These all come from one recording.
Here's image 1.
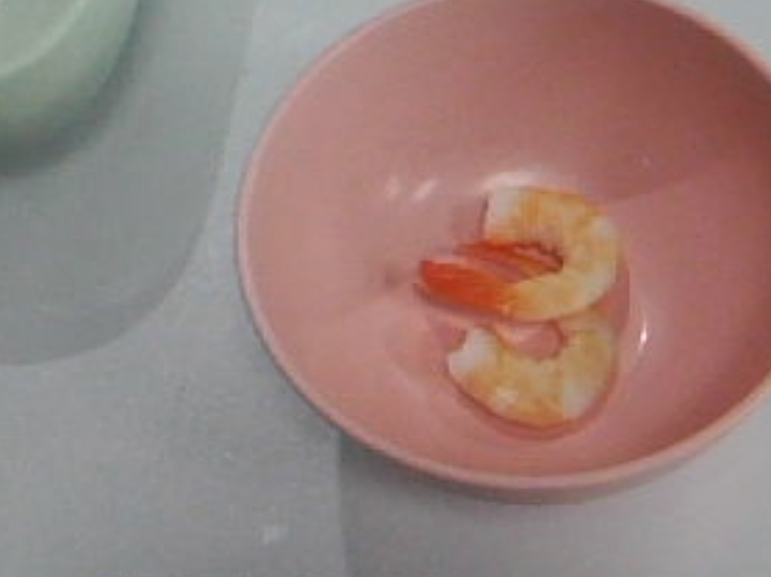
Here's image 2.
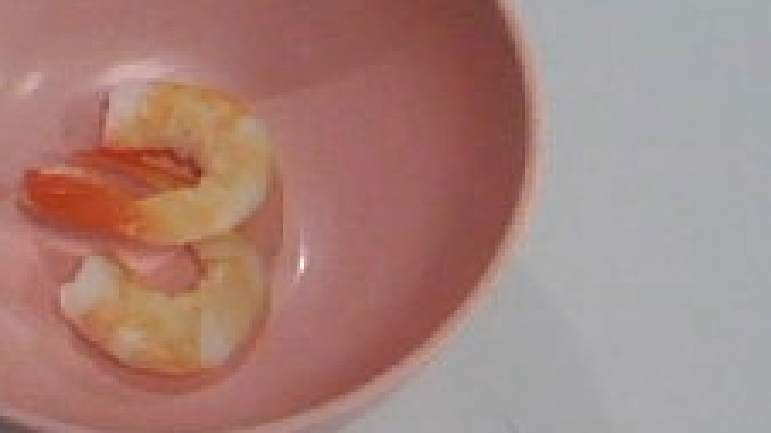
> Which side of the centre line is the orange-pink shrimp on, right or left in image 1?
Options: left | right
right
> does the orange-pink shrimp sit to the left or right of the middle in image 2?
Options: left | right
left
